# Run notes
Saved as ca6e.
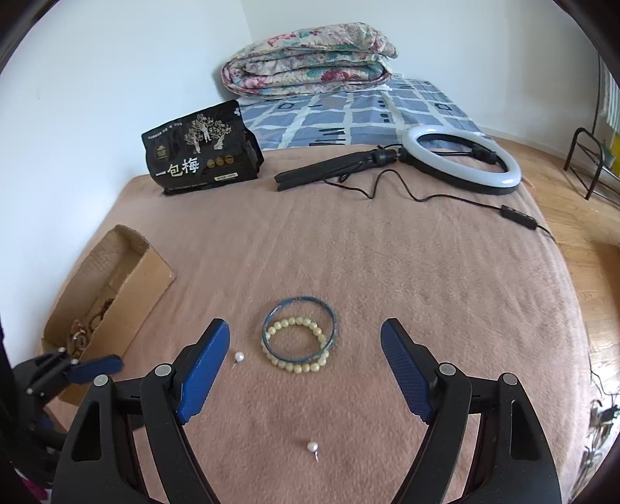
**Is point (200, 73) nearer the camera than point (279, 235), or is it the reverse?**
point (279, 235)

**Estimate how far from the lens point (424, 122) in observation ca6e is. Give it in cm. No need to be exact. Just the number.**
51

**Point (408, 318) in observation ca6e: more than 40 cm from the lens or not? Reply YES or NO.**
NO

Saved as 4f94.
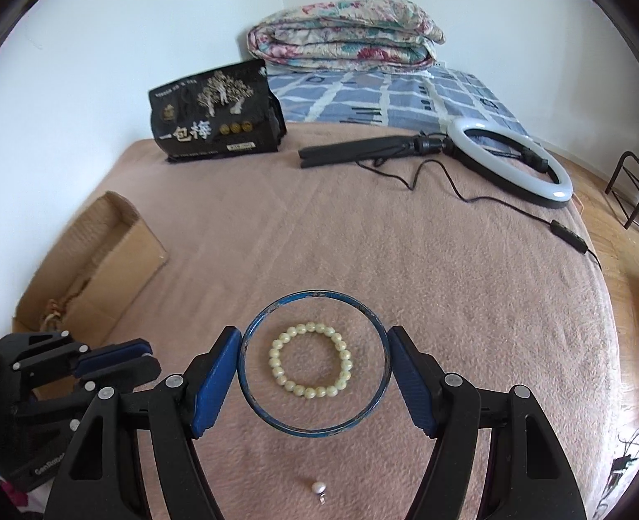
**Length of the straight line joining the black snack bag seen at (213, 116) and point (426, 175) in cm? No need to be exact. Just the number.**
32

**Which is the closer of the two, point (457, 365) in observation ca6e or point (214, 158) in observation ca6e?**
point (457, 365) in observation ca6e

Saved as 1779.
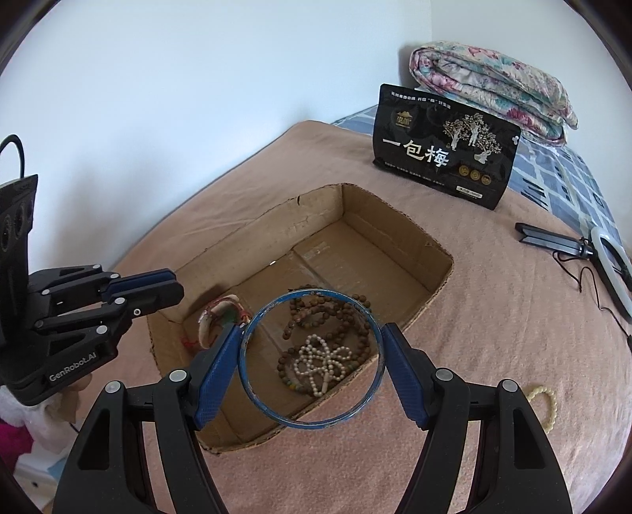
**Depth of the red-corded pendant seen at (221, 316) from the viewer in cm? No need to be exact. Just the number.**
23

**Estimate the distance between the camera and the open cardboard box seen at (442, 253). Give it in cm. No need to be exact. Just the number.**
20

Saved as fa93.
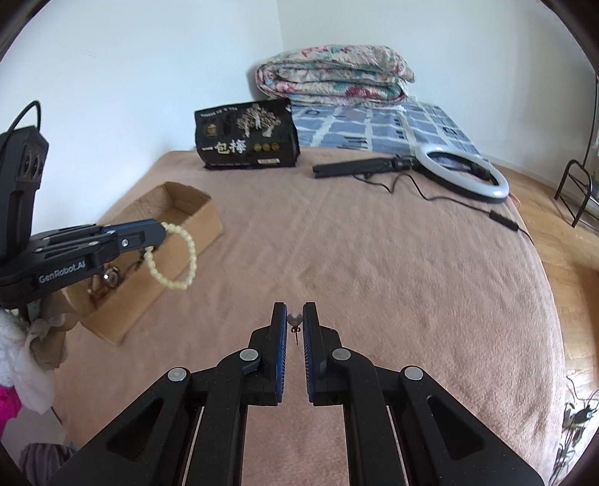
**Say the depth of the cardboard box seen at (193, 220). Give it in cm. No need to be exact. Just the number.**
28

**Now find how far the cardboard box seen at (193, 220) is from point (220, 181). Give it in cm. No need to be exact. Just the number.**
22

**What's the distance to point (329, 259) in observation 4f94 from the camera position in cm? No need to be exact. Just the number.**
23

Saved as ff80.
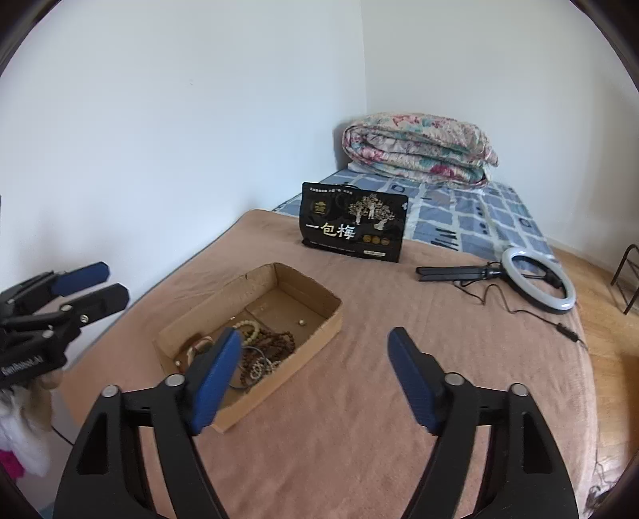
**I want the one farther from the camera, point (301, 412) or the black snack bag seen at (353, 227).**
black snack bag seen at (353, 227)

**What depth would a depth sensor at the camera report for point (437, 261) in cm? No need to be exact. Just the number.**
51

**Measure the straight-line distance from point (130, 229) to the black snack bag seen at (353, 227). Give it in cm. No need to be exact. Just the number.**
49

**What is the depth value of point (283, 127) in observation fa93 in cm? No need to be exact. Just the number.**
43

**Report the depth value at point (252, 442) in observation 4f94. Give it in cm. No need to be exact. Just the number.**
14

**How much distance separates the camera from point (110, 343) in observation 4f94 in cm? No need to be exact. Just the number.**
19

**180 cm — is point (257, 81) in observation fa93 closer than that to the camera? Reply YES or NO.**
YES

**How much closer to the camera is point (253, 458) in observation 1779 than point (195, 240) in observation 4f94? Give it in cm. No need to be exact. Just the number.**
10

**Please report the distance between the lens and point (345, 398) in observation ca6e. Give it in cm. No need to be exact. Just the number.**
17

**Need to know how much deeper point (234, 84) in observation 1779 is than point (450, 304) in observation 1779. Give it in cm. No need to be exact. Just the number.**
12

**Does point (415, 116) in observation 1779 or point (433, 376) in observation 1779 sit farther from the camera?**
point (415, 116) in observation 1779

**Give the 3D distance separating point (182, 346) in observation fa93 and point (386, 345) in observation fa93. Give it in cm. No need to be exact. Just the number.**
22

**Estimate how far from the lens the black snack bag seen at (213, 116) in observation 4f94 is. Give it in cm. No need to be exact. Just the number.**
33

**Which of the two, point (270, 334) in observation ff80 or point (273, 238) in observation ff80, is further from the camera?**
point (273, 238) in observation ff80

